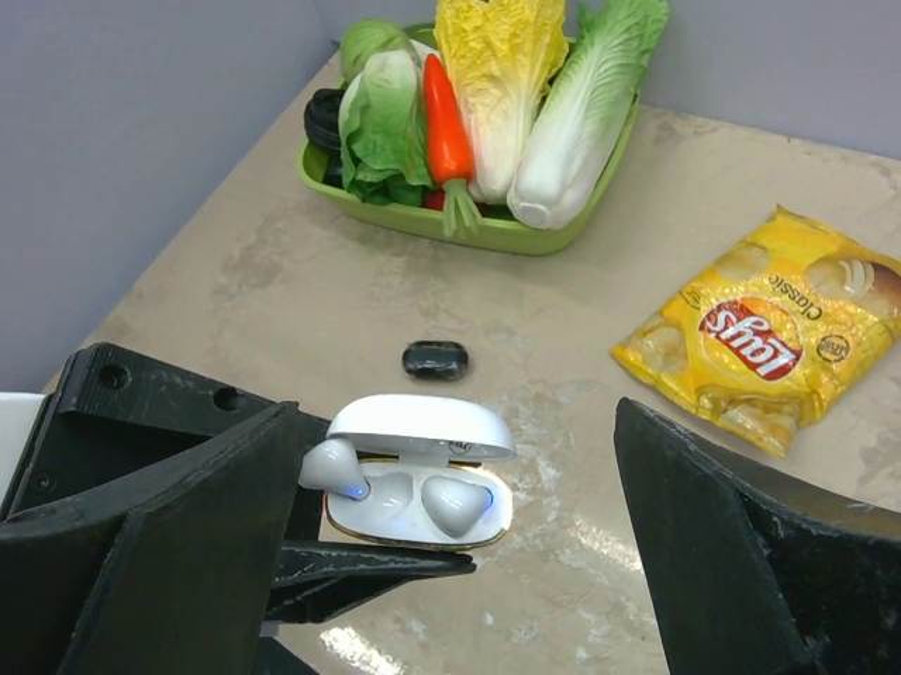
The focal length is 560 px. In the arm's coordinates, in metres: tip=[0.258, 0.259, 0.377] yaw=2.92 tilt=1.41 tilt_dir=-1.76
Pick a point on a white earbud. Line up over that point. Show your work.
White earbud: at (455, 502)
Going straight down, the gripper lands at: (458, 416)
Offset right in the picture: about -0.003 m
Offset up in the picture: about -0.020 m
Picture right, in the arm's axes = (cos(yaw), sin(yaw)) = (cos(2.92), sin(2.92)) = (-0.976, 0.220)
Picture up, in the arm's axes = (-sin(yaw), cos(yaw)) = (-0.220, -0.976)
Move = offset right * picture right + offset up * picture up = -0.003 * (-0.976, 0.220) + (-0.020) * (-0.220, -0.976) = (0.007, 0.019) m
New position = tip + move = (0.258, 0.259) + (0.007, 0.019) = (0.265, 0.278) m
Distance to move = sqrt(0.007^2 + 0.019^2) = 0.02025 m
Lined up to begin with (within 0.02 m)? 0.02025 >= 0.02, so no
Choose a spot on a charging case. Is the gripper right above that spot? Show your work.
Charging case: at (427, 436)
Going straight down, the gripper lands at: (458, 416)
Offset right in the picture: about -0.007 m
Offset up in the picture: about -0.007 m
Picture right, in the arm's axes = (cos(yaw), sin(yaw)) = (cos(2.92), sin(2.92)) = (-0.976, 0.220)
Picture up, in the arm's axes = (-sin(yaw), cos(yaw)) = (-0.220, -0.976)
Move = offset right * picture right + offset up * picture up = -0.007 * (-0.976, 0.220) + (-0.007) * (-0.220, -0.976) = (0.008, 0.005) m
New position = tip + move = (0.258, 0.259) + (0.008, 0.005) = (0.266, 0.264) m
Distance to move = sqrt(0.008^2 + 0.005^2) = 0.009 m
Lined up (within 0.02 m)? 0.009 < 0.02, so yes
